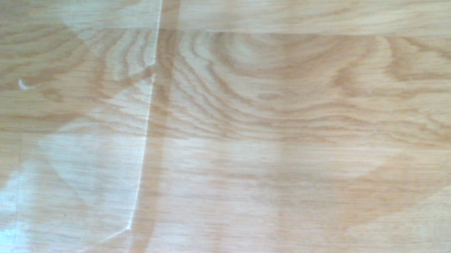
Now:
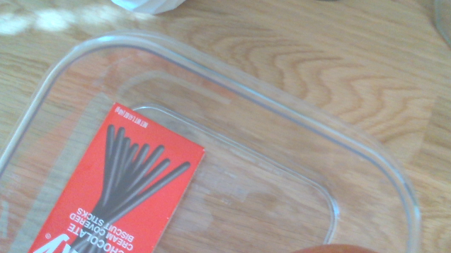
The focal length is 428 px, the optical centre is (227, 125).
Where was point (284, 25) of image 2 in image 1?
out of view
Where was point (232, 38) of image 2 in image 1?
out of view
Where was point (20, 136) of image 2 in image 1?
out of view
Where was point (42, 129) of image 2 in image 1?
out of view
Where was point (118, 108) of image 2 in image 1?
out of view
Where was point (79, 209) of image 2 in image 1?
out of view
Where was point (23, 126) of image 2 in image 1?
out of view
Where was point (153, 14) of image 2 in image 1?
out of view
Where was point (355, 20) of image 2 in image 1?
out of view
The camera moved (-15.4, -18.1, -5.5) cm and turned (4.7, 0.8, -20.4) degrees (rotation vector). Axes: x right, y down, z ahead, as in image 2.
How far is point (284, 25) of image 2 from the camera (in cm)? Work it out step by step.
In image 1: out of view, so can't triangulate
Estimated depth ~ 28.4 cm
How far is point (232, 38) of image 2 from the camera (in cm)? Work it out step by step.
In image 1: out of view, so can't triangulate
Estimated depth ~ 28.2 cm
